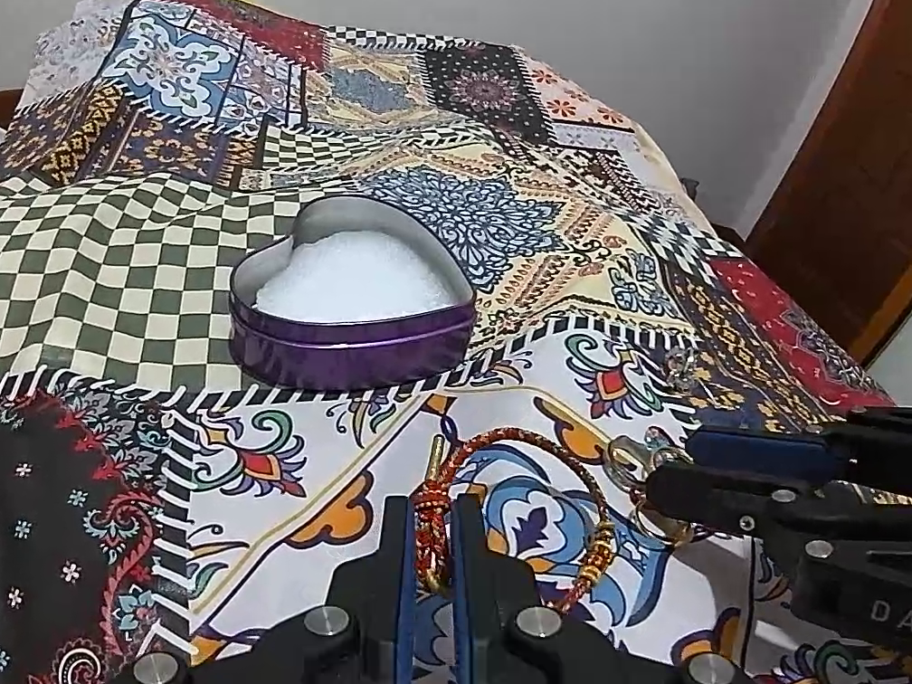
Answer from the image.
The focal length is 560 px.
> From the viewpoint of someone looking back toward the camera, is the purple heart-shaped box at pixel 310,356 on their right or left?
right
> If this photo were flipped left to right, which half would the part of the purple heart-shaped box at pixel 310,356 appear in, right or left?
right
